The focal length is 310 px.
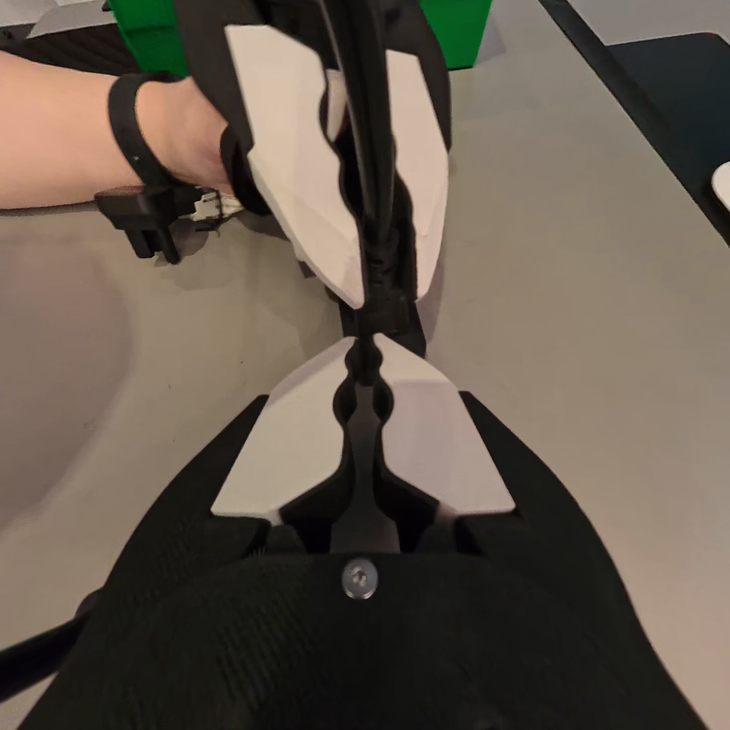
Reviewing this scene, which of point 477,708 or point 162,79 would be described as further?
point 162,79

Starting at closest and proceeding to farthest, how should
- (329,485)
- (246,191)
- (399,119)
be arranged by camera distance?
(329,485) < (399,119) < (246,191)

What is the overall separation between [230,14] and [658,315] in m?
0.230

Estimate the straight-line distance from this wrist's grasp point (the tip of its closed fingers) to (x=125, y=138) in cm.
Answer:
19.4

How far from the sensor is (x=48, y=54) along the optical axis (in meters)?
0.298

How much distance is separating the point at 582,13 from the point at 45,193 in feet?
1.627

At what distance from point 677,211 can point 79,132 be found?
1.238 feet

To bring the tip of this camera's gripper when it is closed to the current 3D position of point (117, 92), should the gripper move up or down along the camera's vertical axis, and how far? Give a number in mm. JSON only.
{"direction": "up", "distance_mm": 151}

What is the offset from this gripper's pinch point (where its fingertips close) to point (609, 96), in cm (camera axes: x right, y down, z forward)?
(19.8, -20.9, 10.1)

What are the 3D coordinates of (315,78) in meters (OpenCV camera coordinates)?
(-0.016, -0.093, 0.100)

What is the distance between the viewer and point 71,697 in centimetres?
4.1

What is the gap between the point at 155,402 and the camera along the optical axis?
0.167 metres

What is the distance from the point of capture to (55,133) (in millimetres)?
189

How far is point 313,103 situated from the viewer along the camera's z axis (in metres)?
0.098

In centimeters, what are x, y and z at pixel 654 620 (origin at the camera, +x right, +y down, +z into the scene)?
(11.1, 9.8, 11.7)

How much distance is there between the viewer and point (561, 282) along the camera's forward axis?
0.592 ft

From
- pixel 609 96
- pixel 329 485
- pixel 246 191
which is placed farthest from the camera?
pixel 609 96

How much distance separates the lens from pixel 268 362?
0.172 m

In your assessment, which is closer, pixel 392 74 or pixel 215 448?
pixel 215 448

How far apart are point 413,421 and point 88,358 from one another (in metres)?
0.201

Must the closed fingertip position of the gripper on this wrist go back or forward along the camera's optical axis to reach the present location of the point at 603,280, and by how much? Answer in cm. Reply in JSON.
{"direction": "forward", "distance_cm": 3.3}

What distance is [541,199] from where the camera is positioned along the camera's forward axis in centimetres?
20.7

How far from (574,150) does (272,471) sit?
0.294m

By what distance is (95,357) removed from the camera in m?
0.181

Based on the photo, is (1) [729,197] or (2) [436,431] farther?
(1) [729,197]

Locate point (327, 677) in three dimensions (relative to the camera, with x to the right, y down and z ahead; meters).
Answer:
(-0.005, 0.041, 0.040)

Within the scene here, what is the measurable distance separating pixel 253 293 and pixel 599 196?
9.32 inches
